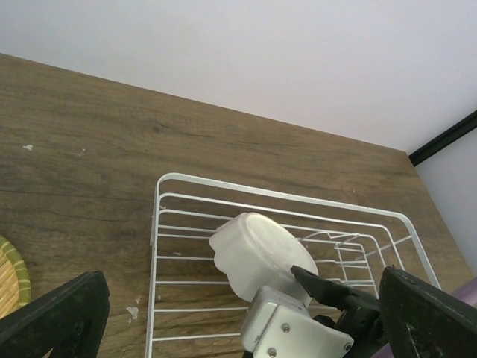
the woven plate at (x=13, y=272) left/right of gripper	left
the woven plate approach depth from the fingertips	0.15 m
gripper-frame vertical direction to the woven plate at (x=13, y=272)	down
